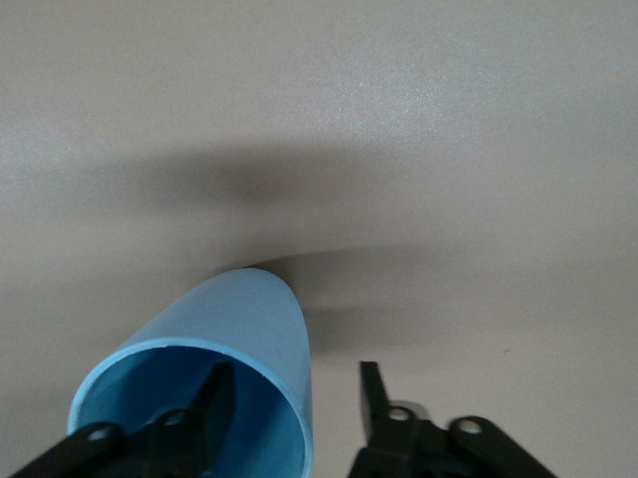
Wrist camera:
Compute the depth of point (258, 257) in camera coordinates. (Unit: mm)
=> 216 millimeters
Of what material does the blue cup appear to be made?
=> The blue cup appears to be made of plastic.
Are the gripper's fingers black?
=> Yes, the gripper's fingers are black.
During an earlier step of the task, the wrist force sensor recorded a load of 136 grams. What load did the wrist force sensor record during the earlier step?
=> The wrist force sensor recorded a load of 136 grams.
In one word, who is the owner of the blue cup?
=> Indeterminable
